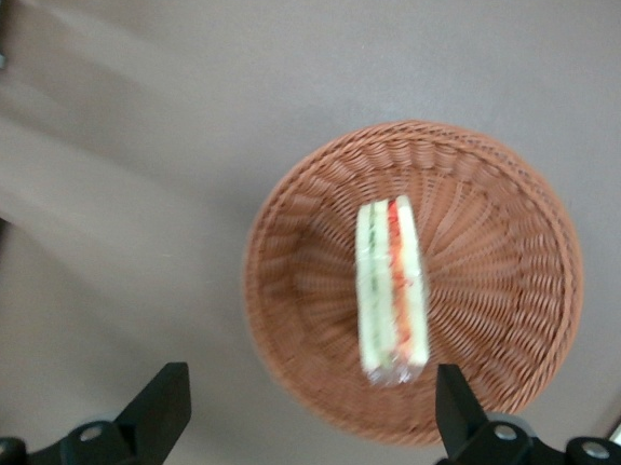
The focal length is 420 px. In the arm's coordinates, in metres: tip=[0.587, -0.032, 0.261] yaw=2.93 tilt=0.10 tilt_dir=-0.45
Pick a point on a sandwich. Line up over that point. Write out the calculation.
Sandwich: pixel (389, 290)
Going straight down, the gripper lands at: (357, 255)
Error right in the image ~ 0.029 m
Error up in the image ~ -0.012 m
Image right, in the arm's axes = (cos(yaw), sin(yaw)) = (cos(2.93), sin(2.93)) = (-0.978, 0.210)
Image up, in the arm's axes = (-sin(yaw), cos(yaw)) = (-0.210, -0.978)
Move = error right * image right + error up * image up = 0.029 * (-0.978, 0.210) + (-0.012) * (-0.210, -0.978) = (-0.026, 0.018) m
New position = tip + move = (0.587, -0.032) + (-0.026, 0.018) = (0.561, -0.014) m
Distance to move = sqrt((-0.026)**2 + 0.018**2) = 0.032 m
Already lined up (within 0.02 m)? 0.032 >= 0.02, so no
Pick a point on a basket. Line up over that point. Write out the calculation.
Basket: pixel (505, 295)
Going straight down, the gripper lands at: (357, 255)
Error right in the image ~ 0.139 m
Error up in the image ~ -0.038 m
Image right, in the arm's axes = (cos(yaw), sin(yaw)) = (cos(2.93), sin(2.93)) = (-0.978, 0.210)
Image up, in the arm's axes = (-sin(yaw), cos(yaw)) = (-0.210, -0.978)
Move = error right * image right + error up * image up = 0.139 * (-0.978, 0.210) + (-0.038) * (-0.210, -0.978) = (-0.128, 0.066) m
New position = tip + move = (0.587, -0.032) + (-0.128, 0.066) = (0.459, 0.034) m
Distance to move = sqrt((-0.128)**2 + 0.066**2) = 0.144 m
Already lined up (within 0.02 m)? 0.144 >= 0.02, so no
